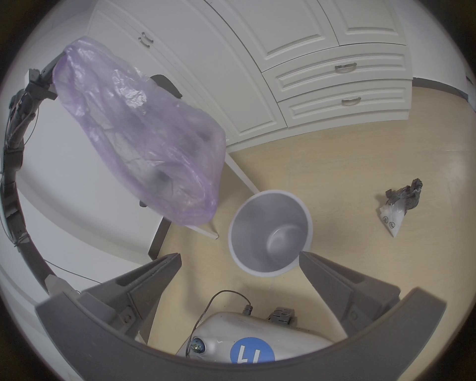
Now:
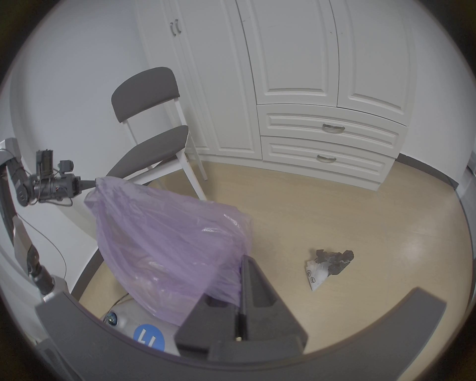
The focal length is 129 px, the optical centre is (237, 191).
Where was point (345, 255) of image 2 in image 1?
[415, 184]
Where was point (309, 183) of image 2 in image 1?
[343, 132]
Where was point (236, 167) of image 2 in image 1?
[263, 146]
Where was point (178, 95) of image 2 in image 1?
[180, 95]
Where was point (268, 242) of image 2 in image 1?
[332, 204]
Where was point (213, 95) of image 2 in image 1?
[213, 82]
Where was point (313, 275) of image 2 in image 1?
[391, 219]
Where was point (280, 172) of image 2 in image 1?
[309, 133]
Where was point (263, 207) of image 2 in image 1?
[310, 172]
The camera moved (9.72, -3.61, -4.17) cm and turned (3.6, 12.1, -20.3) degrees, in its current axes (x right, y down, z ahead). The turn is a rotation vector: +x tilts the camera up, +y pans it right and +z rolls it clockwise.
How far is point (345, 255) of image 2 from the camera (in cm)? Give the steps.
In image 1: (415, 184)
Lens distortion: too large to triangulate
Estimated depth ≈ 30.1 cm
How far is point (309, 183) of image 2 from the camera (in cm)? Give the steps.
In image 1: (343, 132)
Lens distortion: too large to triangulate
Estimated depth ≈ 74.7 cm
